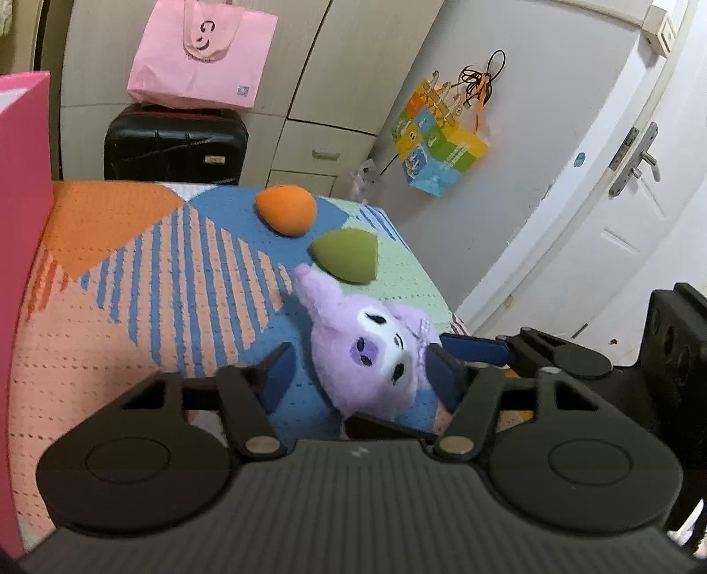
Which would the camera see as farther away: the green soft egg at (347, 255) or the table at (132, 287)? The green soft egg.
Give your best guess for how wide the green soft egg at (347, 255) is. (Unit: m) 0.051 m.
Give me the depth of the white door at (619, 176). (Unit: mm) 550 mm.
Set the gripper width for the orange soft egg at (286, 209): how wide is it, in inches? 2.0 in.
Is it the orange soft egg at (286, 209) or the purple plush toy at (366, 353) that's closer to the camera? The purple plush toy.
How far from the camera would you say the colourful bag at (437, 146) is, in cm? 70.2 cm.
